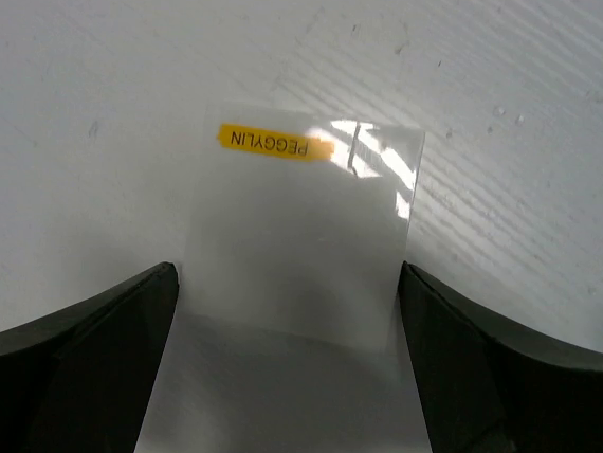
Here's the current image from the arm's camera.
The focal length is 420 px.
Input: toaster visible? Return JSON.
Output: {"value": false}
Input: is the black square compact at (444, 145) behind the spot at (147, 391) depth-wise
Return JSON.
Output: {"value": null}
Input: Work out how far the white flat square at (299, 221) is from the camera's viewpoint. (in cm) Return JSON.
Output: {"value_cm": 15.0}
